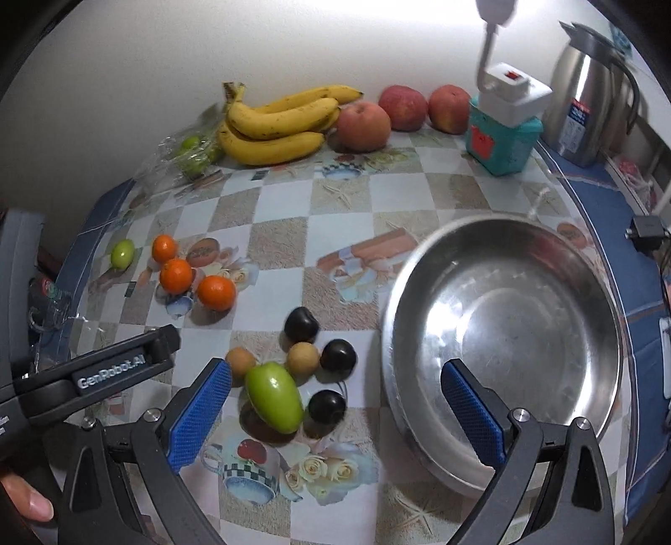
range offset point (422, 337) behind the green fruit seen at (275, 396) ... 28 millimetres.
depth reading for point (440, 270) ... 200 millimetres.
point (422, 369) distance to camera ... 177 millimetres.
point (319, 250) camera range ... 242 millimetres.
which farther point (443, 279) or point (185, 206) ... Point (185, 206).
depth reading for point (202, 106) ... 349 millimetres.
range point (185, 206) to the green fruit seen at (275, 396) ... 312 millimetres.
